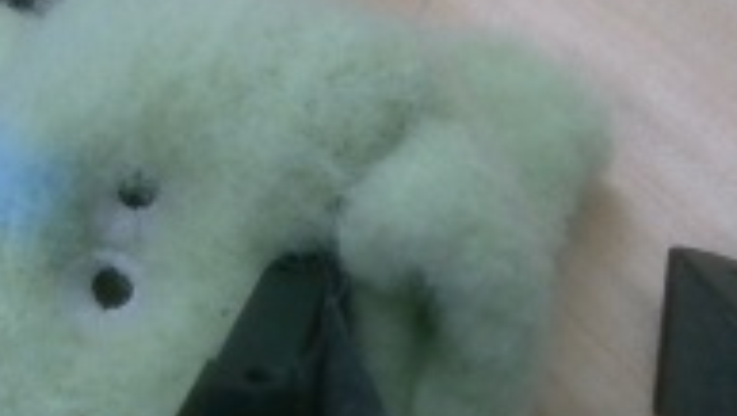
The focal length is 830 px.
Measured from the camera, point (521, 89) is 11.8 centimeters away.
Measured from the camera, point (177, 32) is 11.1 centimeters away.
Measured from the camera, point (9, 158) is 11.2 centimeters away.
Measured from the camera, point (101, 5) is 11.6 centimeters away.
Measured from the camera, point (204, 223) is 9.6 centimeters away.
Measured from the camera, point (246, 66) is 10.9 centimeters away.
